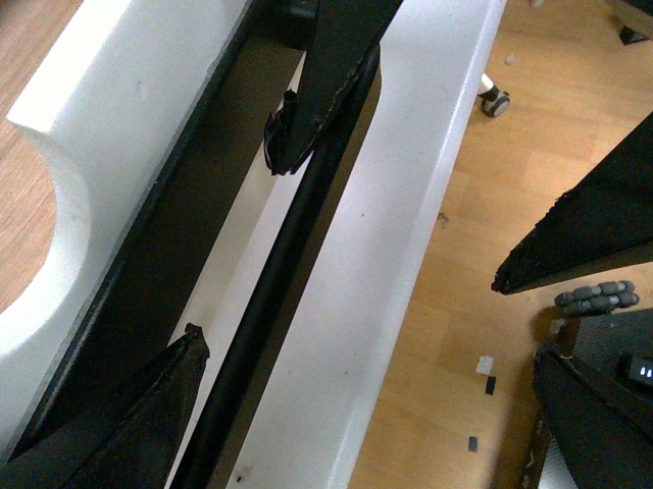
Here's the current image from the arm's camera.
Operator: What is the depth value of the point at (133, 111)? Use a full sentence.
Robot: From where the picture was taken, the point at (133, 111) is about 76 millimetres away.
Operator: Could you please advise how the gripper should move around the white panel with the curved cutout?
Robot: Slowly and gently, avoiding scratches
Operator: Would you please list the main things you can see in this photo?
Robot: I can see white furniture panels, black gripper fingers, a wood-look floor, a caster wheel and some grey rounded objects.
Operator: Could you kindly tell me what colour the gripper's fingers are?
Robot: The gripper's fingers are black.
